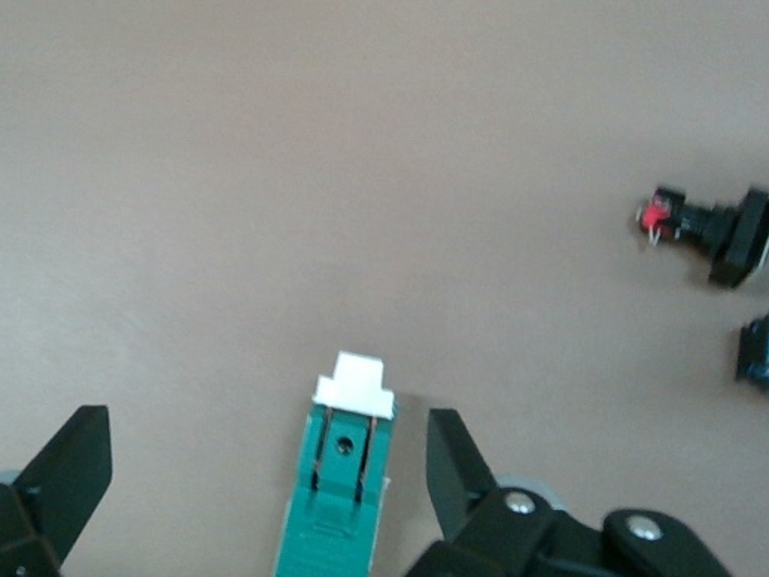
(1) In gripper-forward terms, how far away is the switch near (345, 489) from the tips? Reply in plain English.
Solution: 10.4 cm along the approach axis.
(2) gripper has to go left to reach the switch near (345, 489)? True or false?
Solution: False.
